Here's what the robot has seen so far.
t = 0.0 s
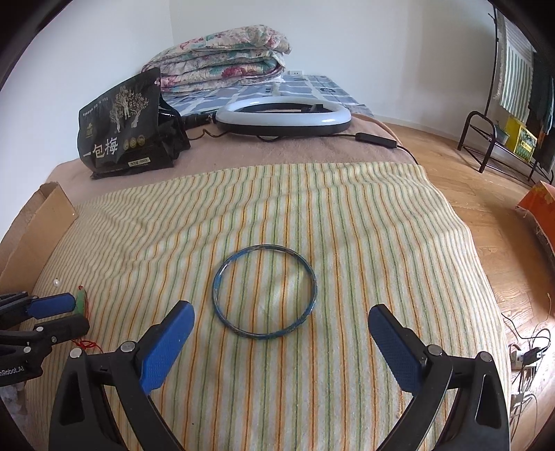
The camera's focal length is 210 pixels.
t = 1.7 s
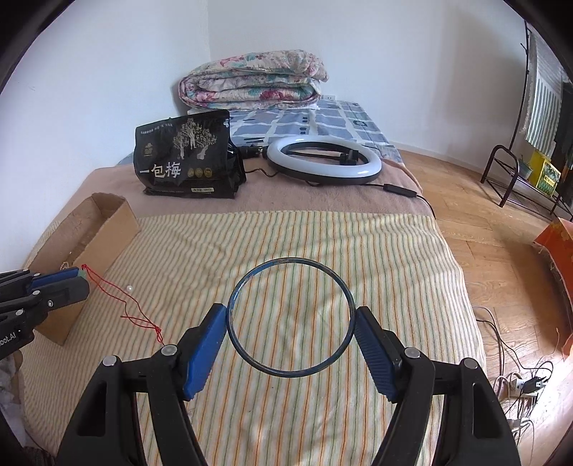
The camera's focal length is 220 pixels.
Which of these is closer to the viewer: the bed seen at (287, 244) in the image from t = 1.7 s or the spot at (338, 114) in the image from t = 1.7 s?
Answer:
bed seen at (287, 244) in the image from t = 1.7 s
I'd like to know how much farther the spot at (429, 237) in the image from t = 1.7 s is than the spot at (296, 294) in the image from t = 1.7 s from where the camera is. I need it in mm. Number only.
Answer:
50
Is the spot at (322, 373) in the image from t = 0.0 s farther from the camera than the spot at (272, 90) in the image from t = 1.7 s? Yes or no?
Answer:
No.
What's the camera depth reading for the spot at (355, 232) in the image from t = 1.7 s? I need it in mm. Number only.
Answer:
297
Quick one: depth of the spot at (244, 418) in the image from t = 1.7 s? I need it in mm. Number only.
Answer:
150
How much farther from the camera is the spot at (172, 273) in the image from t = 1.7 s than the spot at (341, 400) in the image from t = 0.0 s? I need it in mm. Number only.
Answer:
164
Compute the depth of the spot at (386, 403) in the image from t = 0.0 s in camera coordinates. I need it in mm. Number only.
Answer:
86
